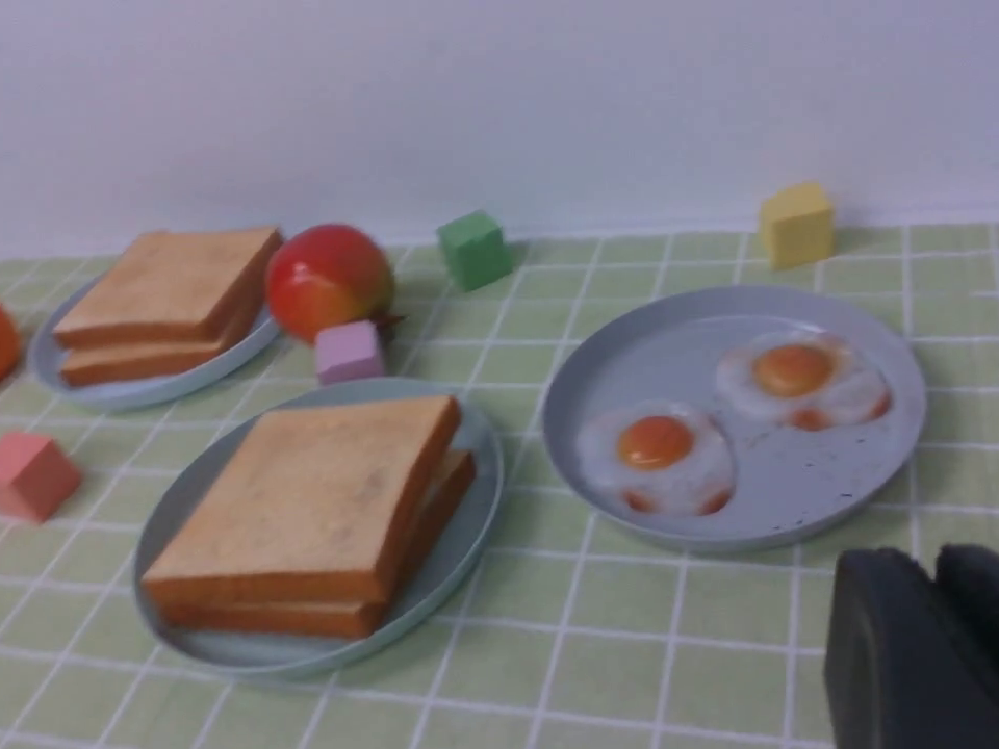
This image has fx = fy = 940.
The fried egg seen at (656, 454) measures 76 millimeters across.
